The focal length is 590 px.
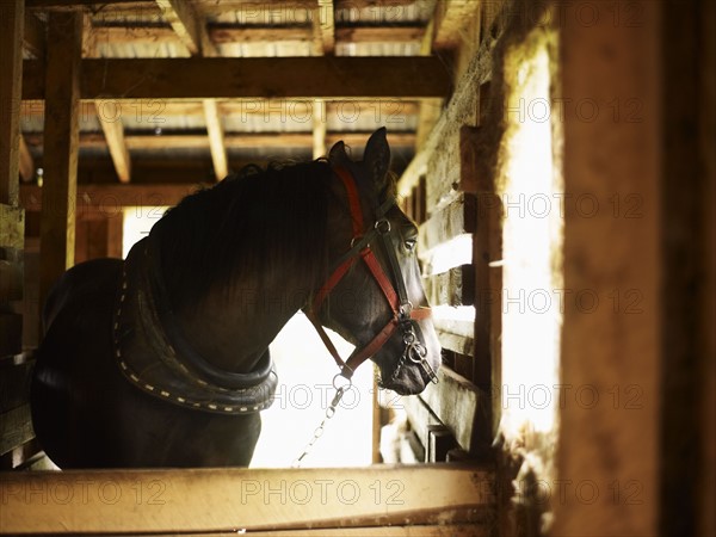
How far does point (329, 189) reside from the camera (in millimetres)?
1940

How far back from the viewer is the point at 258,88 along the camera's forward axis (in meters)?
3.72

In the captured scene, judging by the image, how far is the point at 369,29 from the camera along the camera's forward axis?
4379 mm

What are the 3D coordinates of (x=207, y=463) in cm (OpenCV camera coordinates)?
(-49, 63, 191)

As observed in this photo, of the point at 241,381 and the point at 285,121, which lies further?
the point at 285,121

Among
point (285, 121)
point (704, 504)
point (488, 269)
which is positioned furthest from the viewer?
point (285, 121)

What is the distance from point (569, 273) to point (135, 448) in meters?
1.46

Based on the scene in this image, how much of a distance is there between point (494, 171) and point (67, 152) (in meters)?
2.88

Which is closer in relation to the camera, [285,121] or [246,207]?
[246,207]

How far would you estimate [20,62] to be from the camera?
223 cm

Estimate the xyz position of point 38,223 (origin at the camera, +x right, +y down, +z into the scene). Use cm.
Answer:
(-367, -51, 679)

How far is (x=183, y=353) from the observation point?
1.80 metres

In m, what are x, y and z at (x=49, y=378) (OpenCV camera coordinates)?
(-1.09, 0.39, 2.08)

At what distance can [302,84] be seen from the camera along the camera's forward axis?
375 centimetres

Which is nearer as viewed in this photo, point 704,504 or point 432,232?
point 704,504

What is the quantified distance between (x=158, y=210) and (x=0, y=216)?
5049 mm

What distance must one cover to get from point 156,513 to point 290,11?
3.89 m

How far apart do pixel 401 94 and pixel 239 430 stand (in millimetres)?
2452

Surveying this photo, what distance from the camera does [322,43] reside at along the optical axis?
3.95 metres

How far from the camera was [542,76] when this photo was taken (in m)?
1.16

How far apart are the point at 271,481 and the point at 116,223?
20.2 ft

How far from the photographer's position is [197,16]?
4.04 m

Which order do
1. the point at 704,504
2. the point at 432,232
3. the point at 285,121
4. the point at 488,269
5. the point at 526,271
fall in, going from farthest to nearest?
the point at 285,121, the point at 432,232, the point at 488,269, the point at 526,271, the point at 704,504
